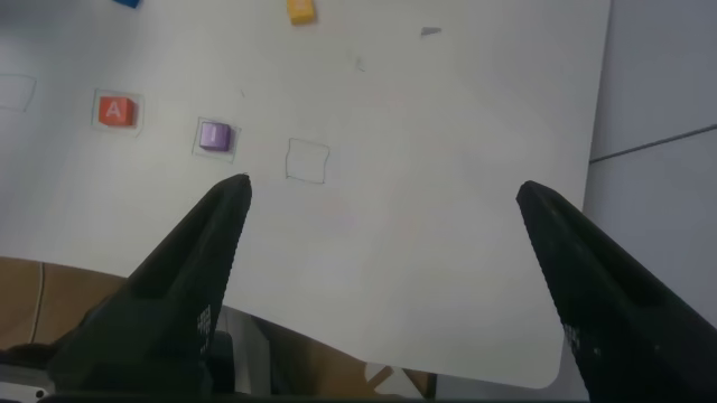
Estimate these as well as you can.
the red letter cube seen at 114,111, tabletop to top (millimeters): 16
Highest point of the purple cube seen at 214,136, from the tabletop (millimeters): 16
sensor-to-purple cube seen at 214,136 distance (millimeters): 419
